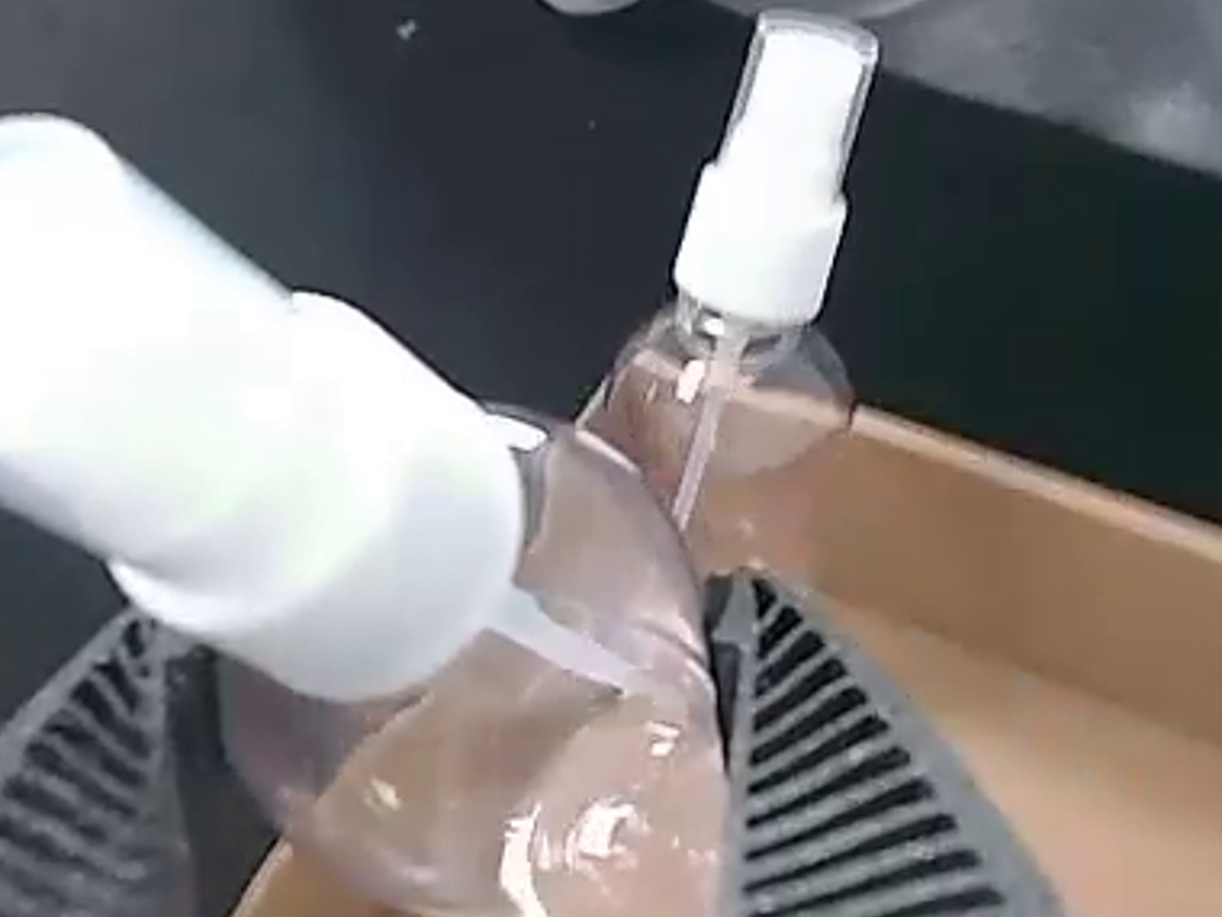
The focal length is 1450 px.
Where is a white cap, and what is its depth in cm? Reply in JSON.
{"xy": [760, 239], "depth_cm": 21.4}
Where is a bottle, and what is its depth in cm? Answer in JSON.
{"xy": [445, 596], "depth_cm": 10.6}
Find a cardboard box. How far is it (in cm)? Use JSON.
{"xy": [1204, 715], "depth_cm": 27.8}
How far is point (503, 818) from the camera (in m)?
0.121
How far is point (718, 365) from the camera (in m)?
0.227
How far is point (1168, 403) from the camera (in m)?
0.335
